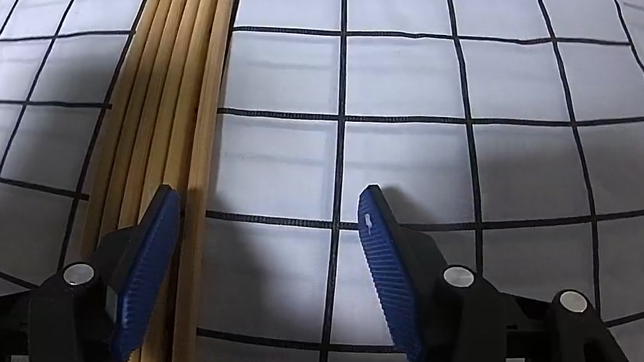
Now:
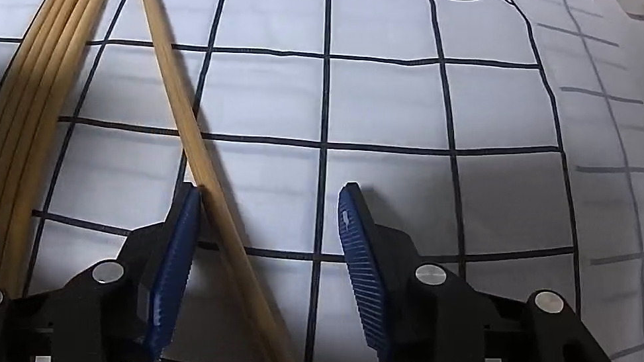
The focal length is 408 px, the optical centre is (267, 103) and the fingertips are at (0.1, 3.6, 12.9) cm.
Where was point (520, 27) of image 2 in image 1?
[609, 6]
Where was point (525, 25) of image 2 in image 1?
[613, 4]
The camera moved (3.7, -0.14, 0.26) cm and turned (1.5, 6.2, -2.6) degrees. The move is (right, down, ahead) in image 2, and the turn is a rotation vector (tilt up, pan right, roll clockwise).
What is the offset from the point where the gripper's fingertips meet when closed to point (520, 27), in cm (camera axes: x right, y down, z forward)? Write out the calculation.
Match in image 1: (609, 6)
Lens distortion: too large to triangulate
Depth ≈ 15.6 cm
Right of the camera ≈ 11.4 cm
Down from the camera ≈ -3.4 cm
From the fingertips = (right, down, depth) - fingertips = (11.4, -3.4, 15.6) - (0.1, 3.6, 12.9) = (11.3, -7.0, 2.7) cm
Would the fingertips close on that exact spot? no
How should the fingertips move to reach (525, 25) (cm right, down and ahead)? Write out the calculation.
Match in image 1: (613, 4)
Lens distortion: too large to triangulate
Depth ≈ 15.7 cm
Right of the camera ≈ 11.8 cm
Down from the camera ≈ -3.6 cm
From the fingertips = (right, down, depth) - fingertips = (11.8, -3.6, 15.7) - (0.1, 3.6, 12.9) = (11.7, -7.2, 2.8) cm
Would the fingertips close on that exact spot? no
